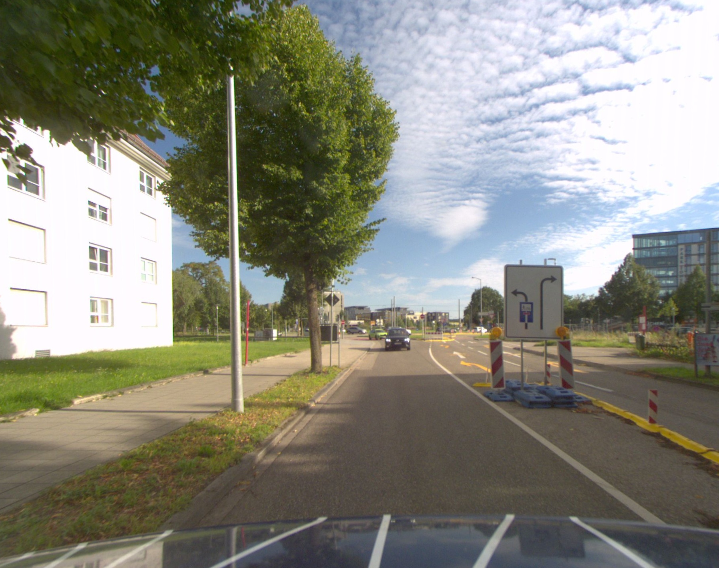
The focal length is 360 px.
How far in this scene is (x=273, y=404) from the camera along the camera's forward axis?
754 centimetres

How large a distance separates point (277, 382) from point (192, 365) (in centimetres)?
472

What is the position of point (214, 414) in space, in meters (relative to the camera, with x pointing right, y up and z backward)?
(-2.70, -2.47, -6.83)

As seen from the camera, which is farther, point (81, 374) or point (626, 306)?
point (626, 306)

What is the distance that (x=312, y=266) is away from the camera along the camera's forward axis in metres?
11.4

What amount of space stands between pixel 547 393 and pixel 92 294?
69.1 ft

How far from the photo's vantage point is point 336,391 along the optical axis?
9.71 m

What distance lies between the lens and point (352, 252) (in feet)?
36.4

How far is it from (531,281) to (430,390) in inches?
154

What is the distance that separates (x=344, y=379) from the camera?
12191mm

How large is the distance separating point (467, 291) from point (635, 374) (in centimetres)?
776

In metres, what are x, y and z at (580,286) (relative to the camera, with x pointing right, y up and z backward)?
(4.54, -0.05, -7.17)

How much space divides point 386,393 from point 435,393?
1292 millimetres

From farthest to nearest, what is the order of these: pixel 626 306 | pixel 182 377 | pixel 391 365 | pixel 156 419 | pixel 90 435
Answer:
pixel 626 306, pixel 391 365, pixel 182 377, pixel 156 419, pixel 90 435

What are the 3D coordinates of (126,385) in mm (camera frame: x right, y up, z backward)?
(-5660, -2531, -9158)

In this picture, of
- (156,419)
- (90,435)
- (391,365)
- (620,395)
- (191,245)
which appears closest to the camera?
(90,435)

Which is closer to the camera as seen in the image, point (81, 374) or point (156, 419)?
point (156, 419)

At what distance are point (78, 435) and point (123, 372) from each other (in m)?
6.41

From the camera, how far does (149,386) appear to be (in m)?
9.09

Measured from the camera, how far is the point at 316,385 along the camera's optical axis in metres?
9.83

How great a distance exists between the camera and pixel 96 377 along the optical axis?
10101mm

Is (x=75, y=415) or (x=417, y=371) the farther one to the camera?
(x=417, y=371)

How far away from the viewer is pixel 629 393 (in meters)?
8.08
